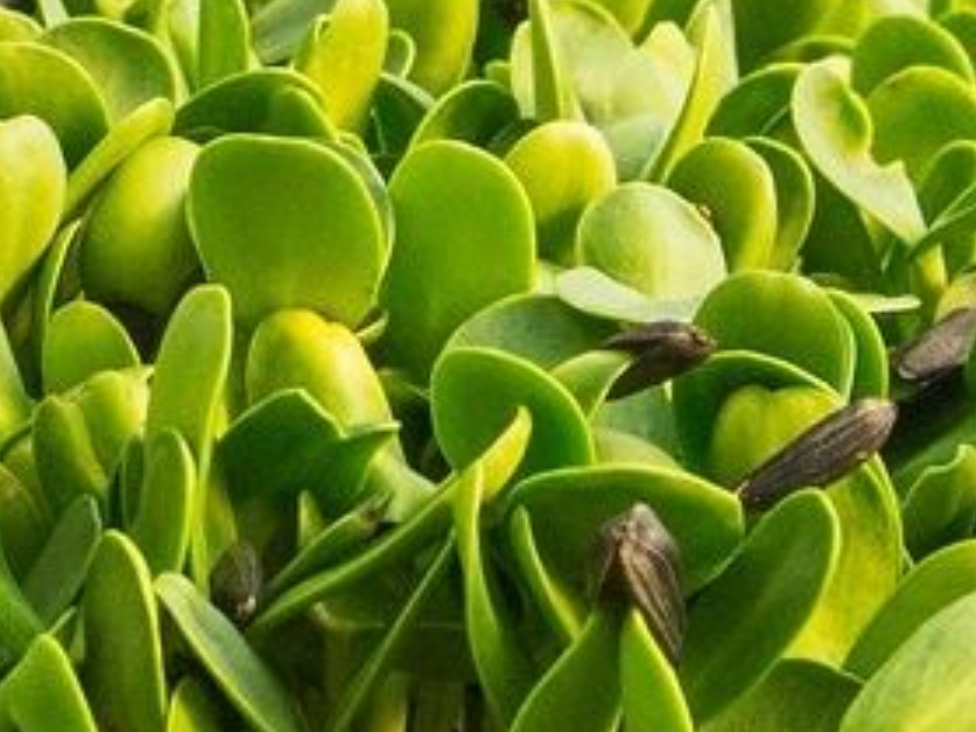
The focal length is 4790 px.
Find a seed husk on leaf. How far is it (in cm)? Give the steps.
Location: (820, 453)
Endpoints: (739, 499), (897, 408)
Size in pixels = sqrt((897 - 739)**2 + (499 - 408)**2) = 182 px
True size ~ 1.2 cm
Distance = focal length * true size / size in pixels = 4790 * 1.2 / 182 = 31.6 cm
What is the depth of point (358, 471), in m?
0.320
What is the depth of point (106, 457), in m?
0.326
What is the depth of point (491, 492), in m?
0.309
